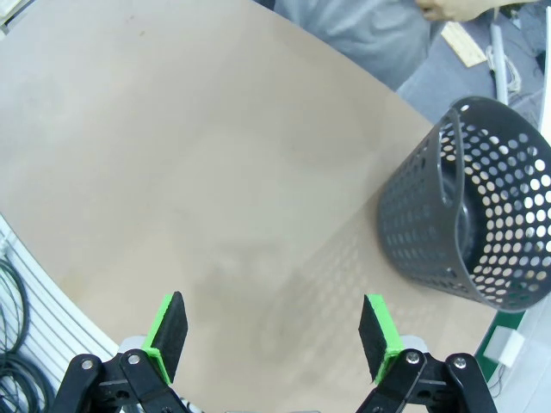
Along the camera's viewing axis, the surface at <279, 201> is 0.431 m out.
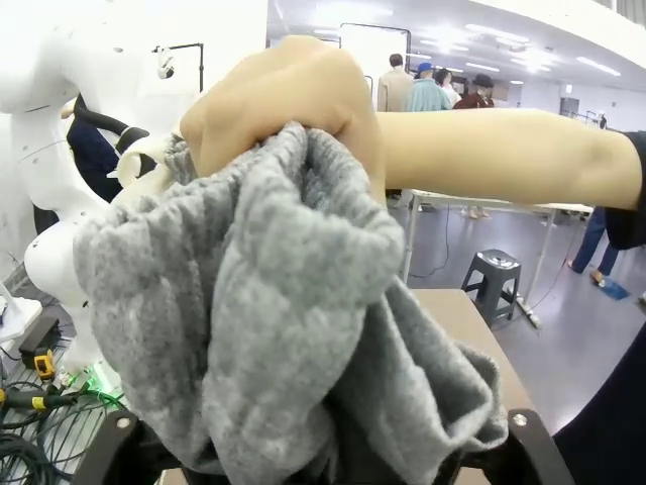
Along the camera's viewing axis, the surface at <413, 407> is 0.070 m out.
